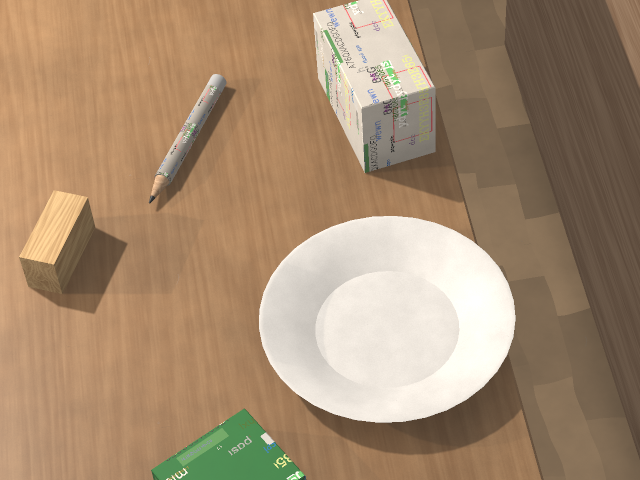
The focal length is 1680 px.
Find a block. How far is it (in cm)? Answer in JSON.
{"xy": [57, 242], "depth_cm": 128.0}
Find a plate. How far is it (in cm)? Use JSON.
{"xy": [387, 319], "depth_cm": 125.9}
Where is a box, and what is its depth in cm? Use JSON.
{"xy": [375, 83], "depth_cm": 131.3}
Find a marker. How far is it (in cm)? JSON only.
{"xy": [188, 134], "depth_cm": 137.6}
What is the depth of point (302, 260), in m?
1.281
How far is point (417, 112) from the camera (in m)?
1.323
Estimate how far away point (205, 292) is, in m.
1.289
